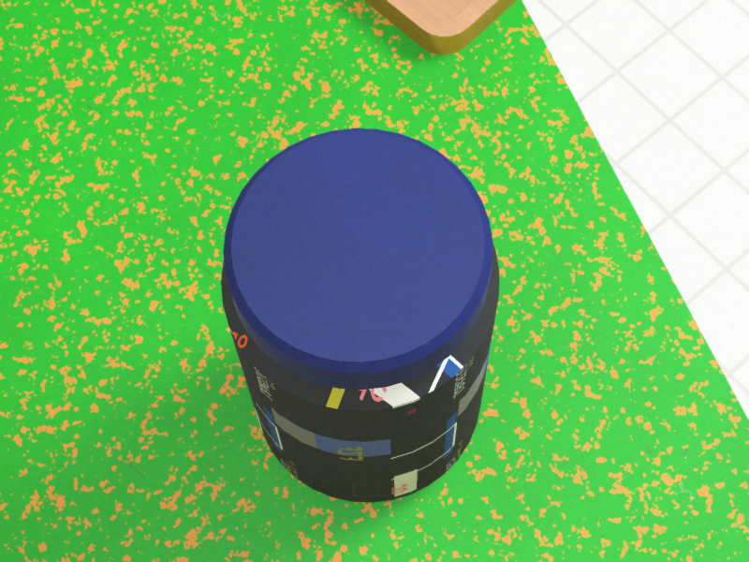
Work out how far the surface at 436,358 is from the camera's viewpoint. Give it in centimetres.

31.4

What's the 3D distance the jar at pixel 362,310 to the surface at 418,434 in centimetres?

5.2

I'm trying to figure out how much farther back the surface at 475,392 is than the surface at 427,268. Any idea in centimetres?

4.9

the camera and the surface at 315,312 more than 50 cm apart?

no

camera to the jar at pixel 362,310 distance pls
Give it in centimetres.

31.1

